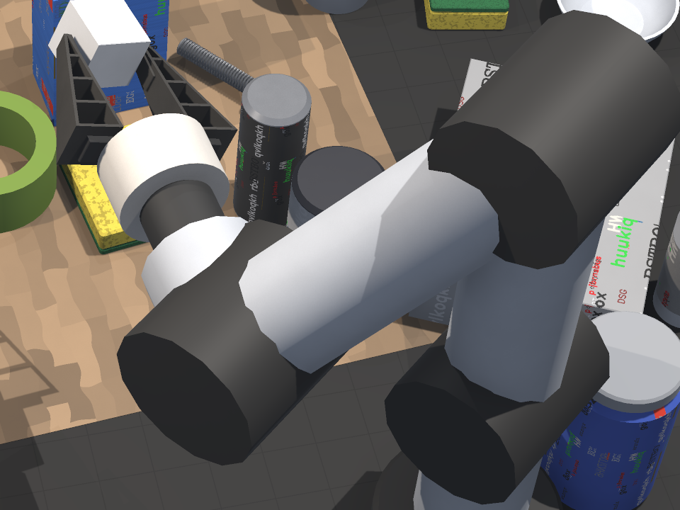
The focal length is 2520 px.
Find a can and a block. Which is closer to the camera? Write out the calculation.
Can: pixel (270, 146), depth ≈ 191.3 cm
Block: pixel (104, 39), depth ≈ 169.8 cm
Depths: 169.8 < 191.3
Closer: block
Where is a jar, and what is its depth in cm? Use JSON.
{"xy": [621, 418], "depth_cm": 175.8}
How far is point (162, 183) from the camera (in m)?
1.626
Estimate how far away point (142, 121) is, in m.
1.639
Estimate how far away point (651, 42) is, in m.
2.160
